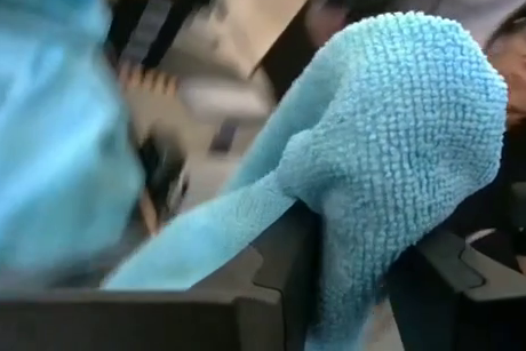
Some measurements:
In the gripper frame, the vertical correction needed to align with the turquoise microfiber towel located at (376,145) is 1 in up.
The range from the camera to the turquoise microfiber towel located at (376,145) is 3 in.
